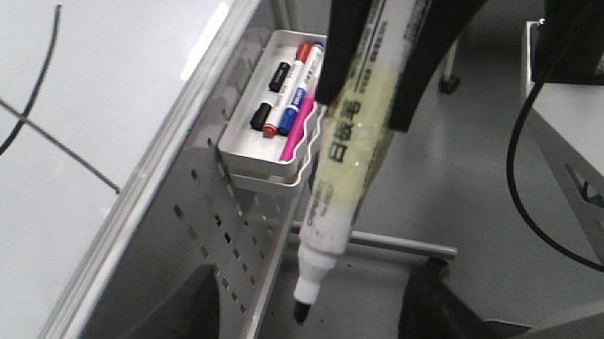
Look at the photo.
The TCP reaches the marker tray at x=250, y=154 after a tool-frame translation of 58mm left, 110mm down and 406mm forward.
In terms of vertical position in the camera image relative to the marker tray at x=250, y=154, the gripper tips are further down.
